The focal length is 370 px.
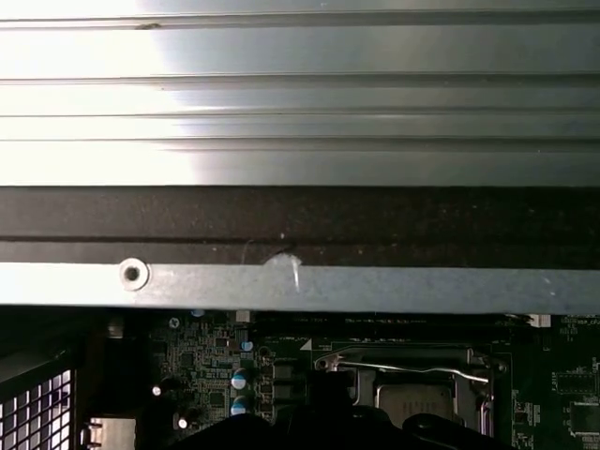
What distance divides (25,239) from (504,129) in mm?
259

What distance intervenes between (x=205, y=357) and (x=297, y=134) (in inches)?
5.81

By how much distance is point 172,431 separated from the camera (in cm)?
20.1

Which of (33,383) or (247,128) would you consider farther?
(247,128)

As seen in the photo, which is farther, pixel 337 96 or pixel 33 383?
pixel 337 96

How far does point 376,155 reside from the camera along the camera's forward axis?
9.55 inches

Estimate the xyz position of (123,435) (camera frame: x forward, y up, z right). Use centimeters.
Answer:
(17.5, -9.8, -8.4)

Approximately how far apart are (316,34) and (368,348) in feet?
0.630

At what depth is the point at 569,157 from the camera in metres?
0.235

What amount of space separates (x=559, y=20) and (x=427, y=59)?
8.2cm

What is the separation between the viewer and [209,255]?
5.6 centimetres

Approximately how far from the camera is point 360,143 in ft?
0.795

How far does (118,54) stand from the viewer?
0.241 m

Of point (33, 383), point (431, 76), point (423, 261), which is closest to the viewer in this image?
point (423, 261)

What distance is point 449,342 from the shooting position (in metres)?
0.197

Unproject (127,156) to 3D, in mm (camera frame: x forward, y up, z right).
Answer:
(249, 50, -116)

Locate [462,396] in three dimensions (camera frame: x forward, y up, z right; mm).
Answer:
(190, -86, 84)

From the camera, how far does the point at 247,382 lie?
200 millimetres

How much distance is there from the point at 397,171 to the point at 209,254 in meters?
0.207

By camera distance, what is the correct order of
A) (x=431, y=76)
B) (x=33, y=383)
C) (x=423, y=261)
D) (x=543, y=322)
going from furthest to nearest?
(x=431, y=76)
(x=543, y=322)
(x=33, y=383)
(x=423, y=261)

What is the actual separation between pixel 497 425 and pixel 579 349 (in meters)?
0.060

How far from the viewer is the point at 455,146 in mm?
239

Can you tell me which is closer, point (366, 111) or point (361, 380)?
point (361, 380)
